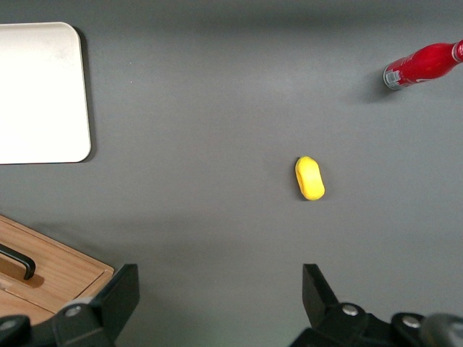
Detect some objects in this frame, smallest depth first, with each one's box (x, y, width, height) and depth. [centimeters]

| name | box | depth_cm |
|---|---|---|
| red bottle | [383, 40, 80, 50] | 39.7 |
| yellow object | [295, 156, 30, 44] | 50.1 |
| wooden drawer box | [0, 216, 114, 109] | 50.5 |
| white tray | [0, 22, 90, 142] | 55.1 |

